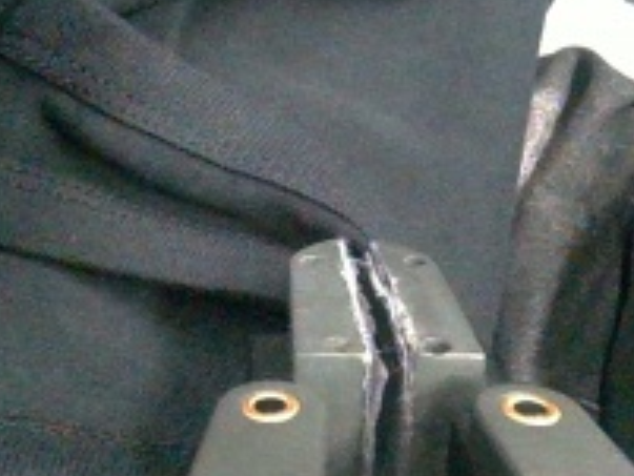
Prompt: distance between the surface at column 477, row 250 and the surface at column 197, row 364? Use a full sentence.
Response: Measured in 3D, the distance from the surface at column 477, row 250 to the surface at column 197, row 364 is 70 mm.

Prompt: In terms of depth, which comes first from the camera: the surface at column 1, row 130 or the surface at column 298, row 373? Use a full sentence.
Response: Looking at the surface at column 1, row 130 and the surface at column 298, row 373, what sits nearer the lens is the surface at column 298, row 373.

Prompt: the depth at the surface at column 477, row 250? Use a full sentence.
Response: The scene depth at the surface at column 477, row 250 is 155 mm.

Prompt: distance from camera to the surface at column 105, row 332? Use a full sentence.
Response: The distance from the camera to the surface at column 105, row 332 comes out to 122 mm.

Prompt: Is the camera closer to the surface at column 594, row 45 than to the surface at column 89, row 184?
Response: no

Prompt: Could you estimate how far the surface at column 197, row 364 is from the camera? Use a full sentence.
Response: The surface at column 197, row 364 is at a depth of 120 mm.

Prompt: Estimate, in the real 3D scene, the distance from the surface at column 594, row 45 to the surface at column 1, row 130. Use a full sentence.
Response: The surface at column 1, row 130 lies at a distance from the surface at column 594, row 45 of about 1179 mm.

